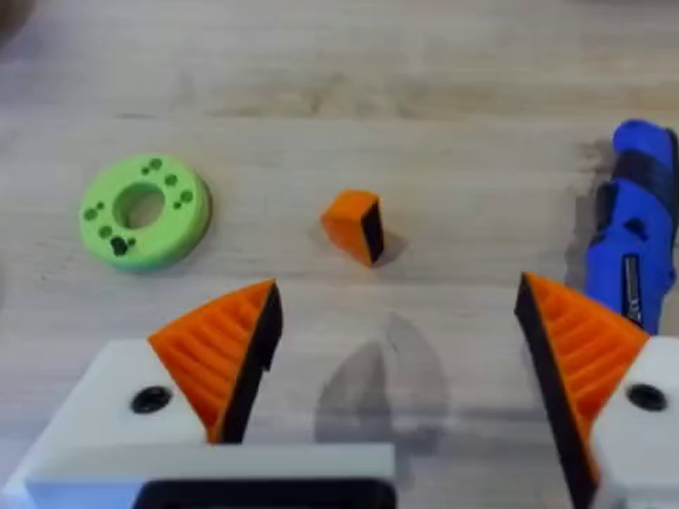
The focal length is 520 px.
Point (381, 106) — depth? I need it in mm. That's 416 mm.
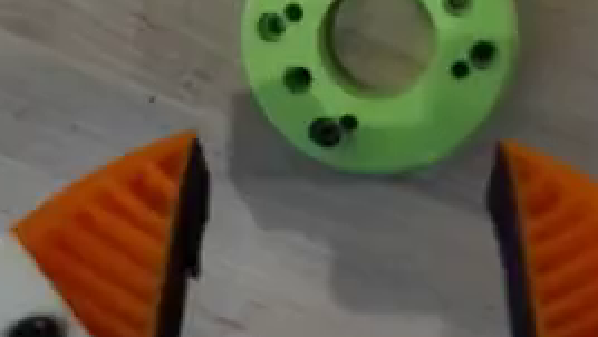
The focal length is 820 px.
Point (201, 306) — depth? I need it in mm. That's 316 mm.
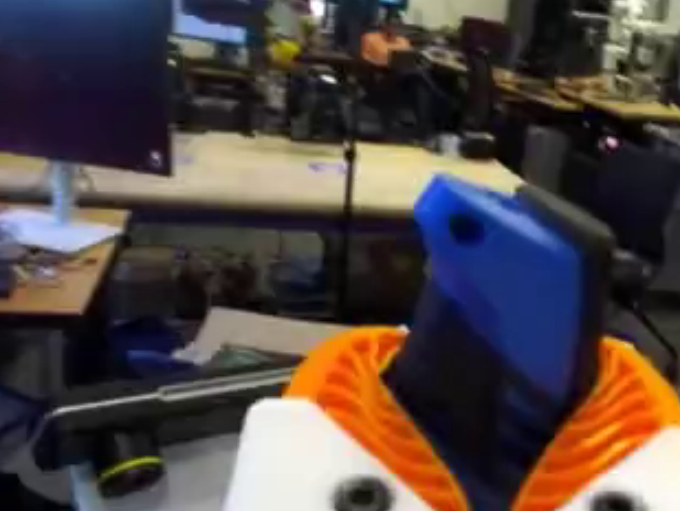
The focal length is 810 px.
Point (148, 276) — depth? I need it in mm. That's 2499 mm.
